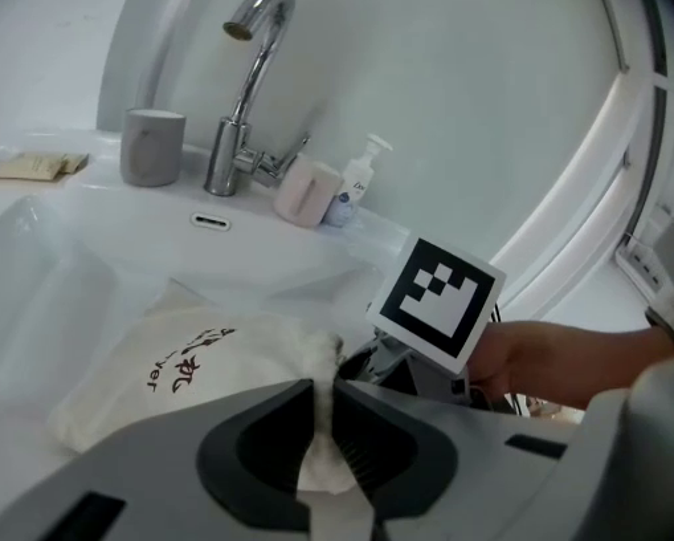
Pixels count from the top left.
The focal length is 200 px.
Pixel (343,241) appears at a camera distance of 35.4 centimetres.
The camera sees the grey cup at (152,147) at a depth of 16.4 centimetres.
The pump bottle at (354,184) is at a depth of 31.9 centimetres.
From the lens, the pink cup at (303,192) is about 26.6 centimetres away.
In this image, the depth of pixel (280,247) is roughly 30.4 centimetres.
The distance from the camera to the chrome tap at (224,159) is 23.3 centimetres.
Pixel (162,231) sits 22.1 centimetres from the camera.
